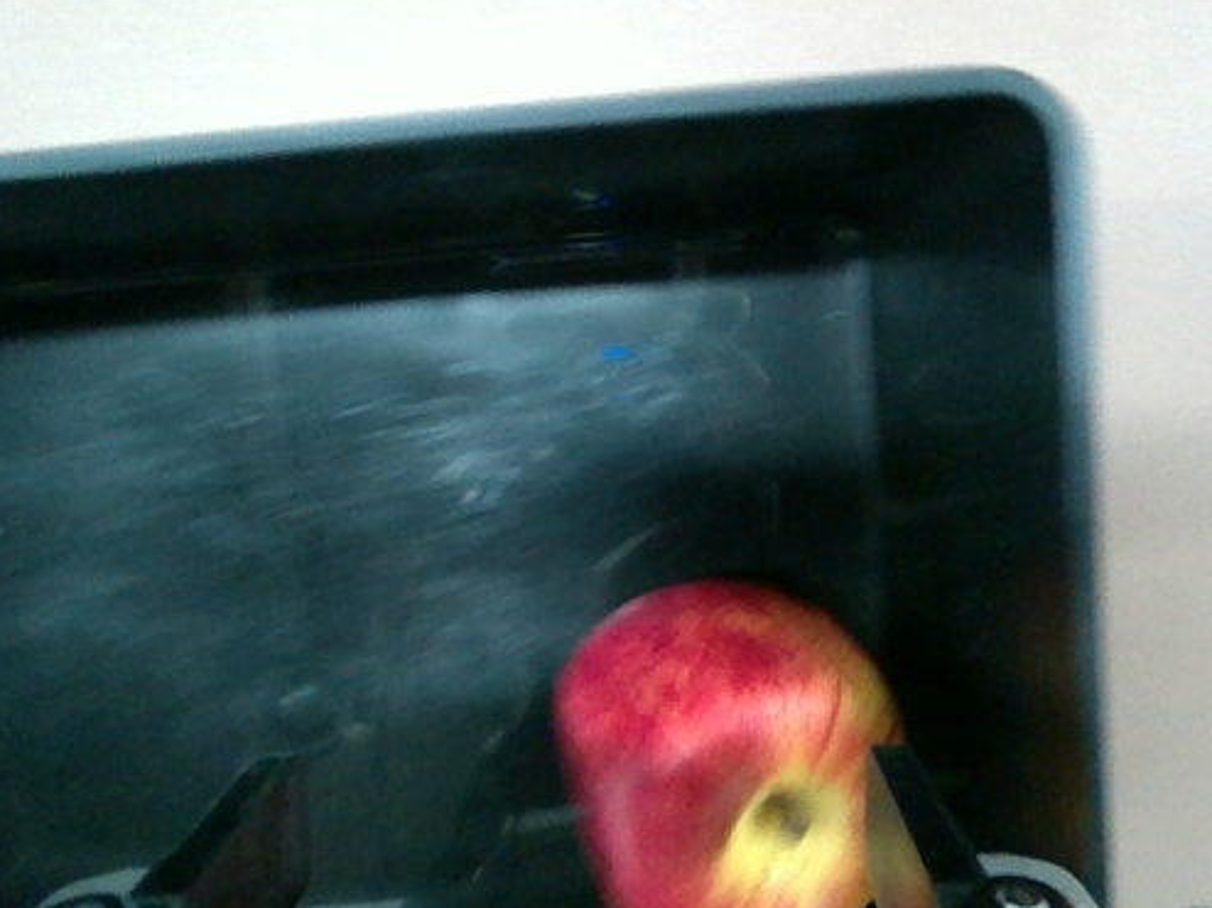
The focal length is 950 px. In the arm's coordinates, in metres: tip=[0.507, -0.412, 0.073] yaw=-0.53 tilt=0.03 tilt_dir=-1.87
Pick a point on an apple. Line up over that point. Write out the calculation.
Apple: pixel (722, 712)
Going straight down, the gripper lands at: (597, 709)
Error right in the picture ~ 0.024 m
Error up in the picture ~ 0.002 m
Picture right, in the arm's axes = (cos(yaw), sin(yaw)) = (cos(-0.53), sin(-0.53)) = (0.863, -0.506)
Picture up, in the arm's axes = (-sin(yaw), cos(yaw)) = (0.506, 0.863)
Move = error right * picture right + error up * picture up = 0.024 * (0.863, -0.506) + 0.002 * (0.506, 0.863) = (0.022, -0.010) m
Target = tip + move = (0.507, -0.412) + (0.022, -0.010) = (0.529, -0.422) m
Length of the move = sqrt(0.022**2 + (-0.010)**2) = 0.024 m
Lined up before the move (within 0.02 m)? 0.024 >= 0.02, so no
